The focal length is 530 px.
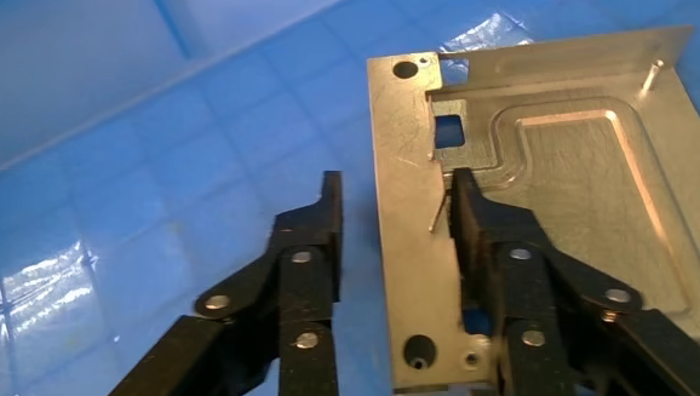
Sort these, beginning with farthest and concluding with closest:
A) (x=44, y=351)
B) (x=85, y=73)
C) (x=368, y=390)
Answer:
(x=85, y=73) > (x=44, y=351) > (x=368, y=390)

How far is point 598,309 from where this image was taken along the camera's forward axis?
0.102 metres

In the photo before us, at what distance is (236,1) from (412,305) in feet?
0.648

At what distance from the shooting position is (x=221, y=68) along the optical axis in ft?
0.948

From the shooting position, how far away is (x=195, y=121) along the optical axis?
270 millimetres

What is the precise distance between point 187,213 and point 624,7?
236 mm

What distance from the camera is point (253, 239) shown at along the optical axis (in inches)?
8.81

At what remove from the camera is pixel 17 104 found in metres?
0.254

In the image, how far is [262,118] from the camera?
26.2 centimetres

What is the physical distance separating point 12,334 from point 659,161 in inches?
10.48

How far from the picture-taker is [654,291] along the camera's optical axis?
17.0cm

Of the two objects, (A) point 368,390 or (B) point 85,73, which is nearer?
(A) point 368,390

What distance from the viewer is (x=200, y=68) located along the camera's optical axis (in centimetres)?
28.9

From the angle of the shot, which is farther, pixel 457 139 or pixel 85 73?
pixel 85 73

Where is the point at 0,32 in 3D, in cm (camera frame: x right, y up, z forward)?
(-15.1, 7.2, 22.6)

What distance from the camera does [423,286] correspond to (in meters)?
0.149

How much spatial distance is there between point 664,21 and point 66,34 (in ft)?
0.929

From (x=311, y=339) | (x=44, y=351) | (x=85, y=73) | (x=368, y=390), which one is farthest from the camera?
(x=85, y=73)

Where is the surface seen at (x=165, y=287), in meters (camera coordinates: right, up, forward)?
(-0.075, -0.037, 0.219)

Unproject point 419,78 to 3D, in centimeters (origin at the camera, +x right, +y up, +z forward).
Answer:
(2.6, 4.4, 19.2)

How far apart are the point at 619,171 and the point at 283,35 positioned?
19.0cm

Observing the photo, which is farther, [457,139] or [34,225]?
[34,225]

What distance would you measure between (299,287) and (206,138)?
170mm
